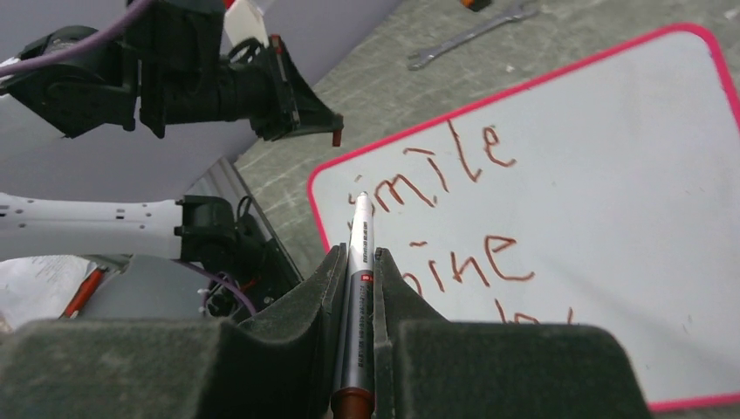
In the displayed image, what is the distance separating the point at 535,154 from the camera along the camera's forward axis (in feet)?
1.024

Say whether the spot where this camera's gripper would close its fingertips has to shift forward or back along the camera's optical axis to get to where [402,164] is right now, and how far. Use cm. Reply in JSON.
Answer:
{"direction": "forward", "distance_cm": 20.0}

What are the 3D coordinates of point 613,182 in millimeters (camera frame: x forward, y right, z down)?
(295, 185, -20)

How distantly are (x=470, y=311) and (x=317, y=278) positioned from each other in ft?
0.855

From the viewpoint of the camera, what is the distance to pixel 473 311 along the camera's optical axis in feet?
1.104

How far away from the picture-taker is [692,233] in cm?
28.0

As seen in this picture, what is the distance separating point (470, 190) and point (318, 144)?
40.3cm

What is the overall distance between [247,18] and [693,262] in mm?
451

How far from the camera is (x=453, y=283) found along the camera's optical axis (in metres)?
0.341

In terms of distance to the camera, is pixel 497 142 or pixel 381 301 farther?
pixel 497 142

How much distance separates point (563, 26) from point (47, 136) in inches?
25.07

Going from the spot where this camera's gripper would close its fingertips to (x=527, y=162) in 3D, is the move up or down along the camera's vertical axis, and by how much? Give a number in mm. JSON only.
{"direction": "up", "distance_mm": 56}

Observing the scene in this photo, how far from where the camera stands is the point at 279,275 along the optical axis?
0.557m

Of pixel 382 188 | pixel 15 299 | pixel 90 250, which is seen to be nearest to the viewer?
pixel 382 188

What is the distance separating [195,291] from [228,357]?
67.1cm

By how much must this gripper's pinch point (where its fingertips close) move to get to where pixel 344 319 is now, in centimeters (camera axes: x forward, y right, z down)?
(-4.5, -0.3, 1.2)

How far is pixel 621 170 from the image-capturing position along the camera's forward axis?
0.293 metres

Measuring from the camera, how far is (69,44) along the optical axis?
29.6 cm

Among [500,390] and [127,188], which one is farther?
[127,188]

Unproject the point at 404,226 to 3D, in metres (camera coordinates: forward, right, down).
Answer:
(0.353, 0.026, 0.017)

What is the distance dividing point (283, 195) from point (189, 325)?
24.97 inches

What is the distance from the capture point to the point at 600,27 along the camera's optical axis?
52.3 centimetres

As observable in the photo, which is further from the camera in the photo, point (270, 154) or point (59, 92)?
point (270, 154)

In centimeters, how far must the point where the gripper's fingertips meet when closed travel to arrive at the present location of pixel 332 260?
2.4

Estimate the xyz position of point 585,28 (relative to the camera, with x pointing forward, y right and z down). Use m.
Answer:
(0.533, 0.297, -0.255)

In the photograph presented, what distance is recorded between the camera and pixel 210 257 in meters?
0.495

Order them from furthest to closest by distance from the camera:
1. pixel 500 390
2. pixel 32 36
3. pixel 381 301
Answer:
pixel 32 36 → pixel 381 301 → pixel 500 390
